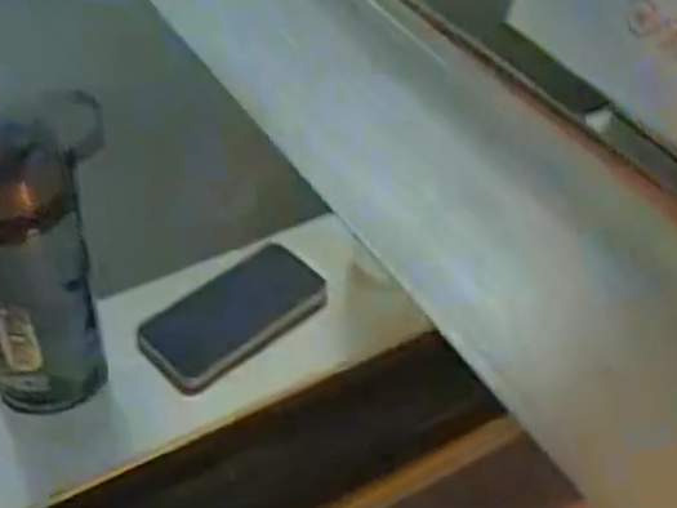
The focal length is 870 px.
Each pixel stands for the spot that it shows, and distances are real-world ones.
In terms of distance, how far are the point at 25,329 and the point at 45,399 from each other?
0.260 ft

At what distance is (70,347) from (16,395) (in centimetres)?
7.9

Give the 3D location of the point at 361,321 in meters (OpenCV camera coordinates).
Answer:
(0.021, 0.062, 0.800)

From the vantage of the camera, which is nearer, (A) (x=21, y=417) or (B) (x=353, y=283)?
(A) (x=21, y=417)

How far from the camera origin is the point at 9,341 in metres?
0.589

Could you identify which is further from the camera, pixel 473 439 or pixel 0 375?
pixel 473 439

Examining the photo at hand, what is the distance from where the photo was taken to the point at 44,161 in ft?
1.722

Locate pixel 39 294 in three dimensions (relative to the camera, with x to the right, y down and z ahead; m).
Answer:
(-0.197, 0.027, 0.564)

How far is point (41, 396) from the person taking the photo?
0.633m

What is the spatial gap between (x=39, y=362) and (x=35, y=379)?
0.074 feet

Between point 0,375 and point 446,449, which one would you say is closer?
point 0,375

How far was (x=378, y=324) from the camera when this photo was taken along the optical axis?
2.627 feet

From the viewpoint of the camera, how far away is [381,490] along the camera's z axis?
0.698 m

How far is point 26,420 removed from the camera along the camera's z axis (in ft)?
2.104

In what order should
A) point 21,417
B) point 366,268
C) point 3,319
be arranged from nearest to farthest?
point 3,319 → point 21,417 → point 366,268

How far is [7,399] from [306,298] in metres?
0.248

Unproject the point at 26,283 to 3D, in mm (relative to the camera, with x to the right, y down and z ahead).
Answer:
(-202, 19, 555)

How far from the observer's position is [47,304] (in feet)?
1.864

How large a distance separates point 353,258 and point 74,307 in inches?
9.93

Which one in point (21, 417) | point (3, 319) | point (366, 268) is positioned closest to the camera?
point (3, 319)

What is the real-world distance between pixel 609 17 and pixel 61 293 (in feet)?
1.406

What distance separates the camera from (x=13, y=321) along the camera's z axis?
0.574m

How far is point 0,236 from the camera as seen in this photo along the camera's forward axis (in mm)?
530
